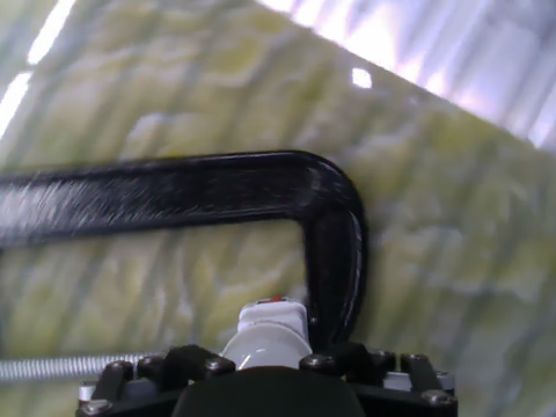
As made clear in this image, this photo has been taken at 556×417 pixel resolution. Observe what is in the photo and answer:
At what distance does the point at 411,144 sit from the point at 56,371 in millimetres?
271

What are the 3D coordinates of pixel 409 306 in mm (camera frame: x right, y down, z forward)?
(86, 64, 345)

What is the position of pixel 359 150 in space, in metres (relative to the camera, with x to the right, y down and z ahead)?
(0.054, -0.039, 0.346)

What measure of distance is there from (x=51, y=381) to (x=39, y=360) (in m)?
0.027

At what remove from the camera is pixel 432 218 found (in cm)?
34.4

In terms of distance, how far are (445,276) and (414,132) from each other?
96 mm

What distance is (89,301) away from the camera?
0.353 metres

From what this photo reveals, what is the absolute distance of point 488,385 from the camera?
13.53 inches

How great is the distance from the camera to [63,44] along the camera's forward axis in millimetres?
351

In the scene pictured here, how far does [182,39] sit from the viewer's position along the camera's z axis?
34.9 cm

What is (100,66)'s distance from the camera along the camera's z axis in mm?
351

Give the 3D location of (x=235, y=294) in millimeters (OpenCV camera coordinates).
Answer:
(-28, 58, 350)

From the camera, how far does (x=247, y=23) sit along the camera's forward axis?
347mm

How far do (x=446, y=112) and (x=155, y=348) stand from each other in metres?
0.247

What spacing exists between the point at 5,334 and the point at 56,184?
109 millimetres

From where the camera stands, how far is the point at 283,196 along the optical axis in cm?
33.4

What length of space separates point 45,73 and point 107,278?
144mm

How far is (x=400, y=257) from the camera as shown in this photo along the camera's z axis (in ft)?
1.133
